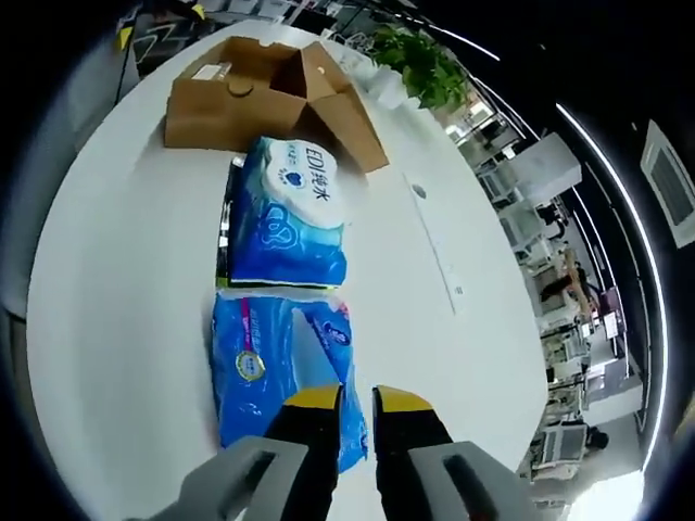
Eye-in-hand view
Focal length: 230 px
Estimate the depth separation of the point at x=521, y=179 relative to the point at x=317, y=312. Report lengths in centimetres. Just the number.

355.3

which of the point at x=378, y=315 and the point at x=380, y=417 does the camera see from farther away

point at x=378, y=315

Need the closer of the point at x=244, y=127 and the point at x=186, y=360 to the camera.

point at x=186, y=360

